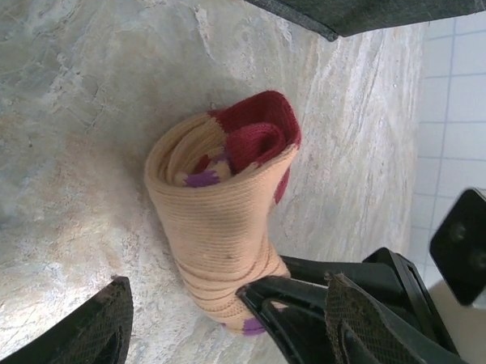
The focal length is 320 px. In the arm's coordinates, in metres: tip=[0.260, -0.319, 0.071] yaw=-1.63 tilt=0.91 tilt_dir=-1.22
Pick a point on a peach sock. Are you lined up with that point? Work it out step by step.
Peach sock: pixel (215, 223)
Going straight down, the gripper lands at: (117, 246)
Offset right in the image ≈ 0.018 m
Offset up in the image ≈ 0.013 m
Image right, in the arm's axes = (cos(yaw), sin(yaw)) = (cos(-1.63), sin(-1.63)) = (-0.059, -0.998)
Image up, in the arm's axes = (-sin(yaw), cos(yaw)) = (0.998, -0.059)
Move = offset right * image right + offset up * image up = 0.018 * (-0.059, -0.998) + 0.013 * (0.998, -0.059) = (0.012, -0.019) m
New position = tip + move = (0.260, -0.319) + (0.012, -0.019) = (0.272, -0.338) m
Length of the move = sqrt(0.012^2 + (-0.019)^2) = 0.022 m
Lined up (within 0.02 m)? 0.022 >= 0.02, so no
